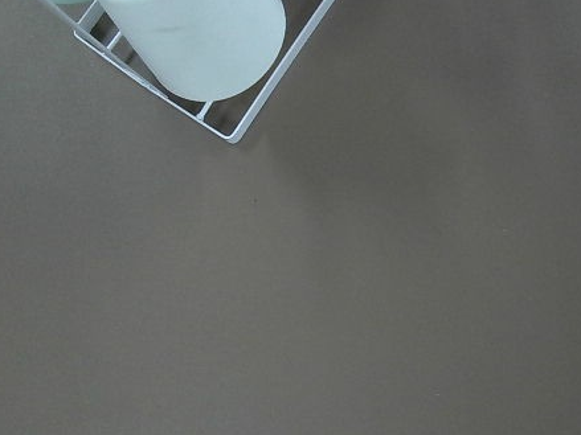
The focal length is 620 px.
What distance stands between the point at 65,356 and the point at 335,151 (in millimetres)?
212

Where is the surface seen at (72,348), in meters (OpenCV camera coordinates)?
(-0.136, 0.082, 0.394)

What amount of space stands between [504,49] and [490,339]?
0.575 ft

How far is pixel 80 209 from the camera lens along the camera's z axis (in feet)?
1.321

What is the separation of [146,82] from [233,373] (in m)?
0.188

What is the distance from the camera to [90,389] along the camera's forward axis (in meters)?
0.390

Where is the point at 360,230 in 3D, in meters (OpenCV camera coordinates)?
(0.043, 0.008, 0.372)

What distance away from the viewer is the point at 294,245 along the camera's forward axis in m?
0.378

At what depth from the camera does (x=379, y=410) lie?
360mm

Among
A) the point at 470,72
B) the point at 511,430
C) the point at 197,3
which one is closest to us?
the point at 197,3

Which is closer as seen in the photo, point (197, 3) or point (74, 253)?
point (197, 3)

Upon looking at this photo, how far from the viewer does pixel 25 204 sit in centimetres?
40.9

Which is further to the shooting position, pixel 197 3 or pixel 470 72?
pixel 470 72

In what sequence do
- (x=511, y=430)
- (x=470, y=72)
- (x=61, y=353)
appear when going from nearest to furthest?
(x=511, y=430) → (x=470, y=72) → (x=61, y=353)

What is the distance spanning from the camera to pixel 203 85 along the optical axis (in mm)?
295

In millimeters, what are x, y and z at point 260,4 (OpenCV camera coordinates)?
(-14, -98, 281)

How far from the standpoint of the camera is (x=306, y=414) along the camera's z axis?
367 millimetres

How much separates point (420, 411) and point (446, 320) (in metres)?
0.055

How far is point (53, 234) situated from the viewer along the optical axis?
404 millimetres

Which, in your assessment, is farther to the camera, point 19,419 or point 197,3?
point 19,419

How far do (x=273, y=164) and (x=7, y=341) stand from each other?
0.203m

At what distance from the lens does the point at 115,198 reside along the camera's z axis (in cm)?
40.0

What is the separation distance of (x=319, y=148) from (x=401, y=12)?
100 mm
